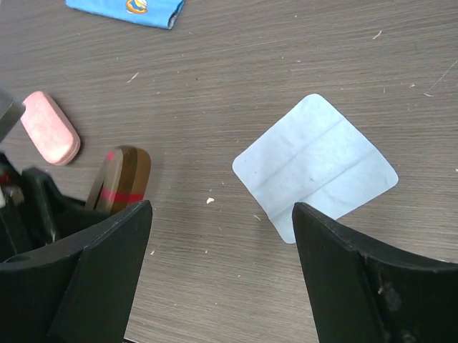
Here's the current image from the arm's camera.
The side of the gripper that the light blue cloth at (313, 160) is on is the right.
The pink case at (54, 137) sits 397 millimetres from the gripper's fingertips.
